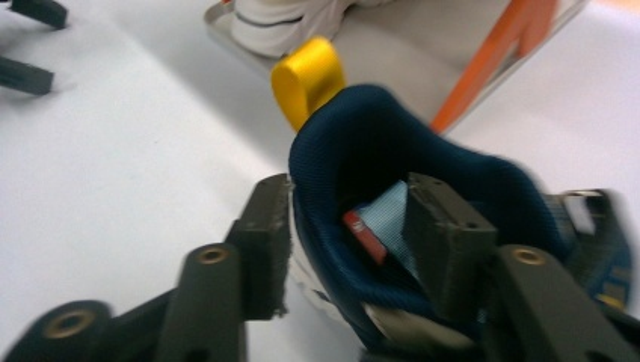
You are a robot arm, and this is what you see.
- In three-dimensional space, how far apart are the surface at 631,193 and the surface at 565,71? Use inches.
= 4.1
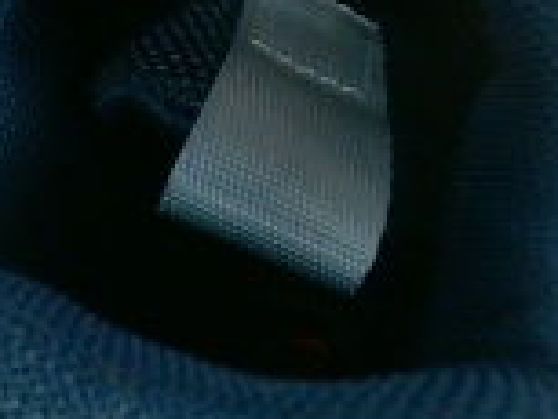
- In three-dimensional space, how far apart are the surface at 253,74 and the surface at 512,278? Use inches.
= 1.4
